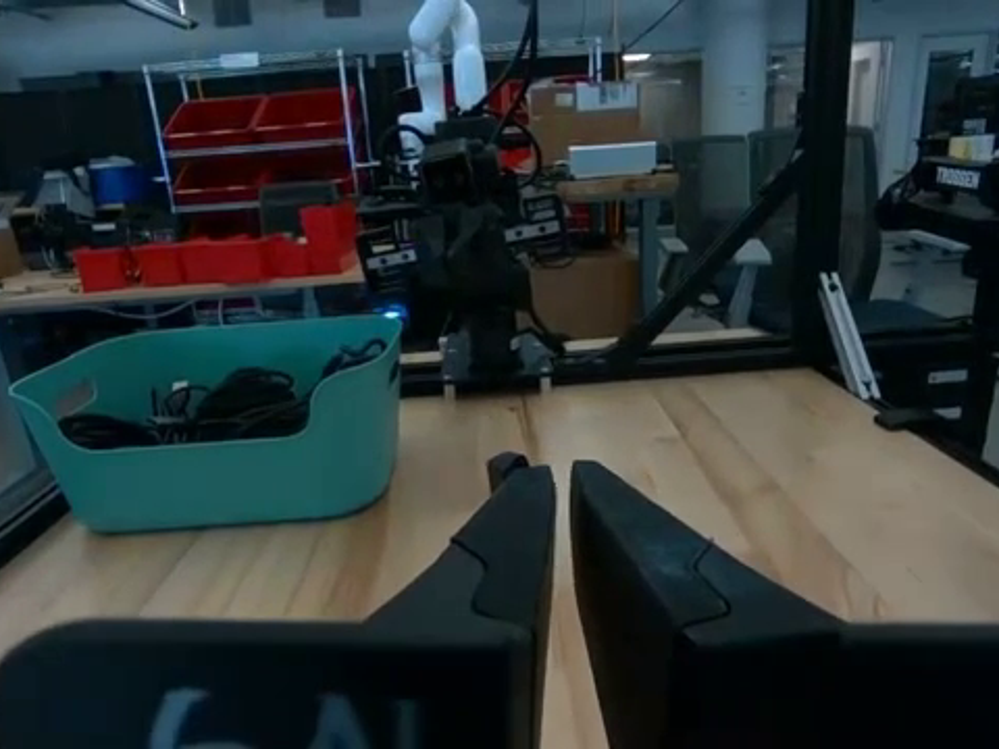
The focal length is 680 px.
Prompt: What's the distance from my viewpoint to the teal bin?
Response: 0.490 m.

